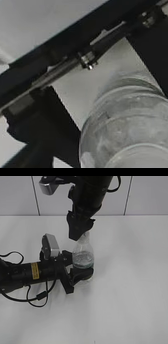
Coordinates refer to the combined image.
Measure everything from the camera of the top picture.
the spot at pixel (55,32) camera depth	14.6 cm
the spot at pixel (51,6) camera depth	14.2 cm
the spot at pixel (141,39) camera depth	21.4 cm
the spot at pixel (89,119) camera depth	20.1 cm
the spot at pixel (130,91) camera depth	21.6 cm
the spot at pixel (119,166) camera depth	13.7 cm
